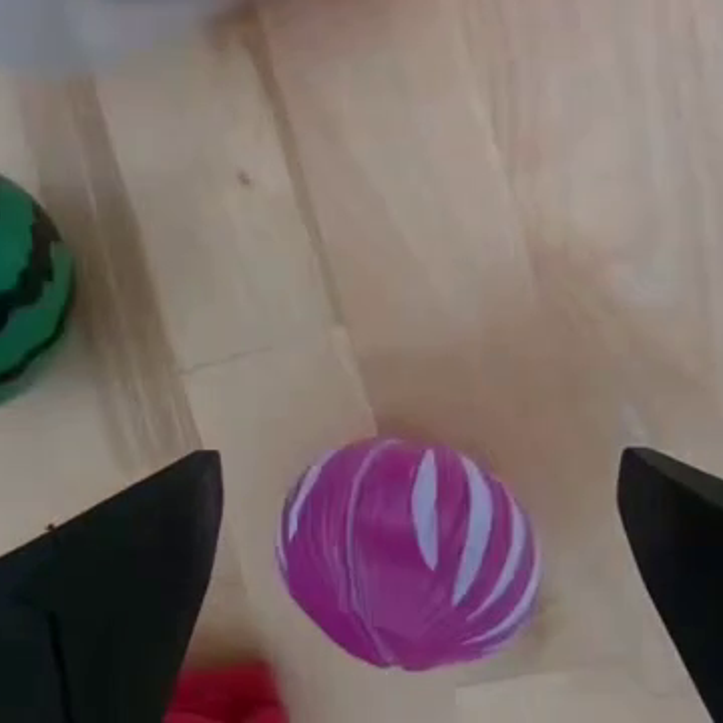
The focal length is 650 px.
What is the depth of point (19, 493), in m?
0.186
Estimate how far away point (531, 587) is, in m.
0.126
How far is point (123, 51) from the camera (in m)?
0.168
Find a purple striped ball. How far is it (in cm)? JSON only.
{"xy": [406, 557], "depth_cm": 11.7}
